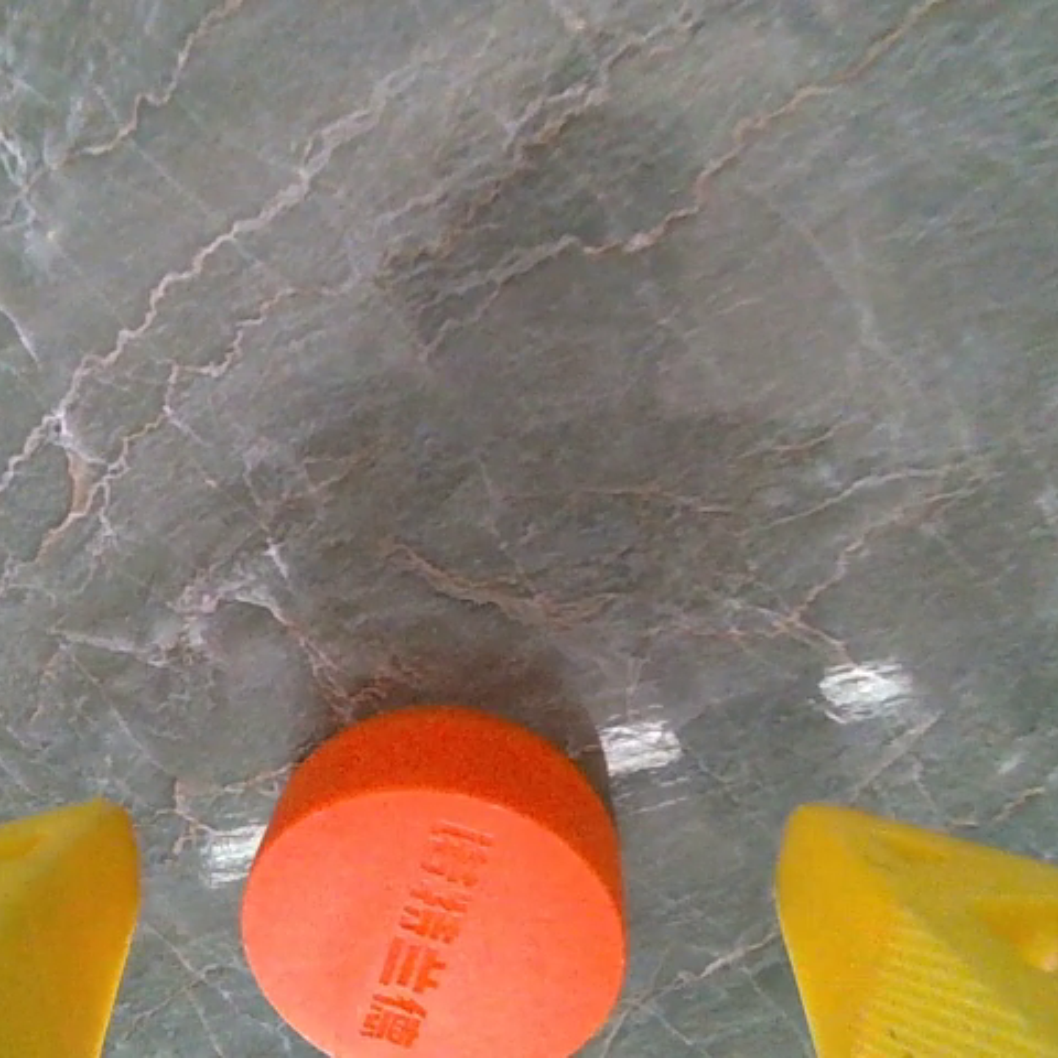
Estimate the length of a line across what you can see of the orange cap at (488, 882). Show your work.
Real span: about 4.8 cm
Edges: (247, 882), (620, 882)
Span in the image = 620 - 247 = 373 px
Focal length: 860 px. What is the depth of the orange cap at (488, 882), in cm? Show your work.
Depth = focal length * real span / span in the image = 860 * 4.8 / 373 = 11.1 cm
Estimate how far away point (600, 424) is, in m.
0.105
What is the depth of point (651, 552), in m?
0.109
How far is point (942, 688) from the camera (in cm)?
11.1
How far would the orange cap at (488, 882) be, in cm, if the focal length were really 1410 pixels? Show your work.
Depth = focal length * real span / span in the image = 1410 * 4.8 / 373 = 18.1 cm
